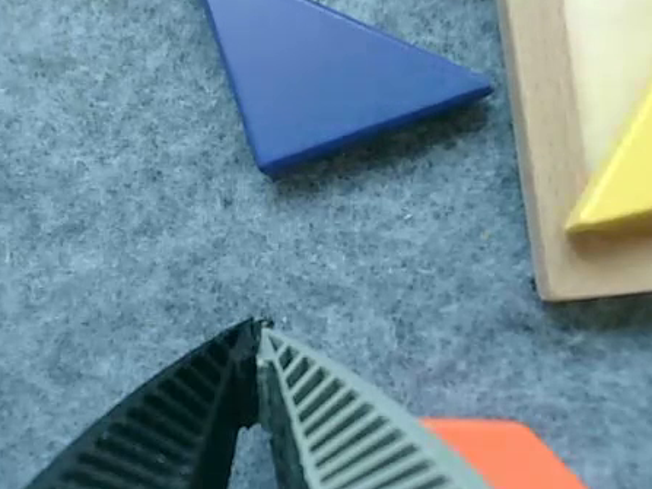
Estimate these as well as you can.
[INFO] Euclidean distance the surface at <169, 158> to the blue triangle seen at <320, 73>: 36 mm
[INFO] viewer distance to the blue triangle seen at <320, 73>: 124 mm
[INFO] range to the surface at <169, 158>: 135 mm
[INFO] the surface at <387, 116> depth value: 123 mm
[INFO] viewer distance to the surface at <95, 280>: 135 mm
[INFO] direct distance the surface at <400, 199>–the surface at <387, 116>: 17 mm
